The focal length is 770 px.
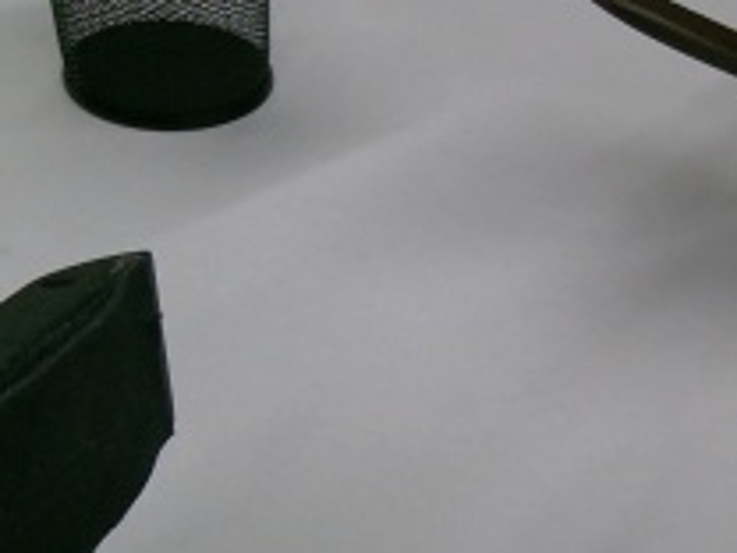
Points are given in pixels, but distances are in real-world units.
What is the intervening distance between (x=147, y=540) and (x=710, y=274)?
212 millimetres

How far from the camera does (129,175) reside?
295mm

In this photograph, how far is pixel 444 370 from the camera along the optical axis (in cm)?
23.7

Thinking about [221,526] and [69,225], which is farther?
[69,225]

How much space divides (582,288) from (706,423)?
0.065 meters

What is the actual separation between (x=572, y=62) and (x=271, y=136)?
173mm

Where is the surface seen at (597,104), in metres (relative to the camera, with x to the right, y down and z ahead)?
(0.112, -0.085, 0.366)

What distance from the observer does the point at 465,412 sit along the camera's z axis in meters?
0.226

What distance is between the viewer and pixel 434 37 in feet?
1.318

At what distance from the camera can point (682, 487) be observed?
210 millimetres

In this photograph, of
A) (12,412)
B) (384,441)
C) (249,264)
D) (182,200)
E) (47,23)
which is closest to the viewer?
(12,412)

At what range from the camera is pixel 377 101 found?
35.0 cm

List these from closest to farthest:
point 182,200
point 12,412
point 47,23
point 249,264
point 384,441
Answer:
point 12,412 → point 384,441 → point 249,264 → point 182,200 → point 47,23

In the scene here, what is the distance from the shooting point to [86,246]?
0.267m

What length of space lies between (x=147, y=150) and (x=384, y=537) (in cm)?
18.1

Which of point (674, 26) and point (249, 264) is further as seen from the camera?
point (249, 264)

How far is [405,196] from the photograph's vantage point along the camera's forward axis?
299mm

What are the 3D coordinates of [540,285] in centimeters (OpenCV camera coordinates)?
(6.1, 0.3, 26.8)

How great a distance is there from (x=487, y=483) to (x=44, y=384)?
0.511 ft

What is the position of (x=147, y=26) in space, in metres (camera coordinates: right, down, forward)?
(-0.077, -0.089, 0.288)

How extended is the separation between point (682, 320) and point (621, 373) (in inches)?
1.50

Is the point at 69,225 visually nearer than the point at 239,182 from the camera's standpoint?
Yes

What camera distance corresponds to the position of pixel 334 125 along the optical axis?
332mm
